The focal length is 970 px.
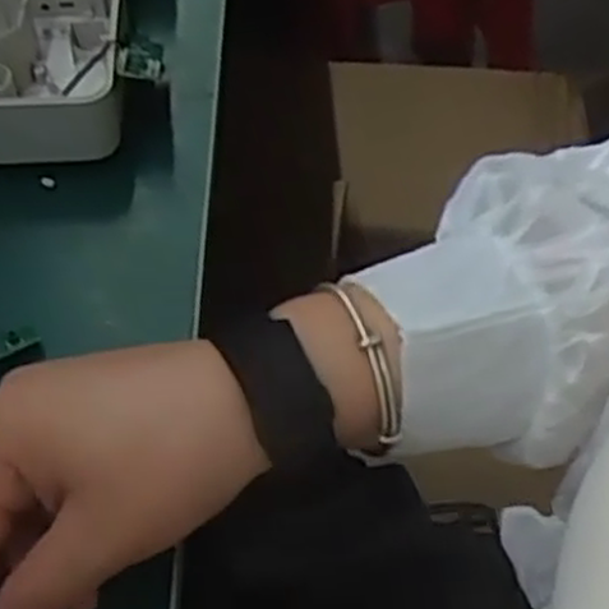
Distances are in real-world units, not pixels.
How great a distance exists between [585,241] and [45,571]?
0.209 meters

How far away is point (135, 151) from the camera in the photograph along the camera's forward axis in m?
0.497

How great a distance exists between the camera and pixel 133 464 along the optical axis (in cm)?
29.9

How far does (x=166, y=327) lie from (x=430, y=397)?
0.525ft

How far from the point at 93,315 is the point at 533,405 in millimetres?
202

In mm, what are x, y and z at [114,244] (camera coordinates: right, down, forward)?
(-92, -29, 468)

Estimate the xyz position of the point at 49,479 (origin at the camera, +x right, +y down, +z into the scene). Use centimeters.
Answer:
(-8.0, 5.5, 30.1)

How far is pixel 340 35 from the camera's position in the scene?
5.108 feet

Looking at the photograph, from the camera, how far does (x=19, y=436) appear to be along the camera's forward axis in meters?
0.299

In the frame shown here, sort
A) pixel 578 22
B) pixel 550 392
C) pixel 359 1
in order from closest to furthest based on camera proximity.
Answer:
pixel 550 392 < pixel 359 1 < pixel 578 22

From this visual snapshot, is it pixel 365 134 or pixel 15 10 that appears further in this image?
pixel 365 134

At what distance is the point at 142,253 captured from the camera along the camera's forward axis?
0.470m

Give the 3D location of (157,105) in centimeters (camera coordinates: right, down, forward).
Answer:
(-8.0, -10.8, 52.4)

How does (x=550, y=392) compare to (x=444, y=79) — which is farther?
(x=444, y=79)

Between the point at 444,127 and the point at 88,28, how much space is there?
0.561 metres

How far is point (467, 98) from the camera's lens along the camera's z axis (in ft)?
3.308

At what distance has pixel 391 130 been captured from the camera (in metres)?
1.018

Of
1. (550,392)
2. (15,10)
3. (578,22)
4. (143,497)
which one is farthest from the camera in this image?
(578,22)

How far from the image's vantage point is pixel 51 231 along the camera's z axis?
0.466 metres

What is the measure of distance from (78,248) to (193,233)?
0.191ft

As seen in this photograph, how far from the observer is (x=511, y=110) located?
1.012 metres

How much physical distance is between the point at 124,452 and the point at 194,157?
0.242 m

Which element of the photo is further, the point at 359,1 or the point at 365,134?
the point at 359,1
